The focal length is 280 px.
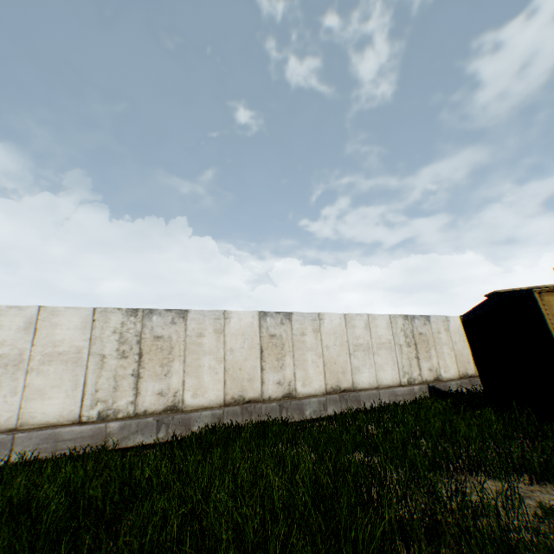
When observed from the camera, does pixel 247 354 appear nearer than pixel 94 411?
No

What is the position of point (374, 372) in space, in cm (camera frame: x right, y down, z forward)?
(387, 380, 1102)

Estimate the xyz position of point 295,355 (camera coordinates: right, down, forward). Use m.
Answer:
(0.66, 2.79, 9.85)

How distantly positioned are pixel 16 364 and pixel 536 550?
994 cm

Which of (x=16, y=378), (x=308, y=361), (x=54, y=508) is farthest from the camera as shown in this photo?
(x=308, y=361)

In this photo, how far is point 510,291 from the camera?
340 inches

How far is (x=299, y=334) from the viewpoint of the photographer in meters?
10.1

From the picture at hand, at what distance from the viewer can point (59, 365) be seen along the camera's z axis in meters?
7.13

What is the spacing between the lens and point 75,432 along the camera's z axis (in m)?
6.88

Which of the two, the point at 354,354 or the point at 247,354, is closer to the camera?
the point at 247,354

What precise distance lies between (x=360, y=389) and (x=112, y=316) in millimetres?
8876

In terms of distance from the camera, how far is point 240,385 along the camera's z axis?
28.9 ft

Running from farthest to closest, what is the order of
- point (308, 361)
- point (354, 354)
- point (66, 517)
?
point (354, 354)
point (308, 361)
point (66, 517)

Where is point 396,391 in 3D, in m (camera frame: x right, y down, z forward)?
(4.79, 4.61, 11.14)

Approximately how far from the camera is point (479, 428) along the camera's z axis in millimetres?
6906

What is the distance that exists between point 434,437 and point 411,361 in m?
5.98

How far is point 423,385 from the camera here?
38.8 feet

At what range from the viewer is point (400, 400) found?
10297 millimetres

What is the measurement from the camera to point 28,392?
6758mm

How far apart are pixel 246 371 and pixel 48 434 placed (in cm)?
511

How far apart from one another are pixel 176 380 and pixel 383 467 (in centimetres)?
587

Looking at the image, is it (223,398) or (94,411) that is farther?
(223,398)

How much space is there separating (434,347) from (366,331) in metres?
3.89
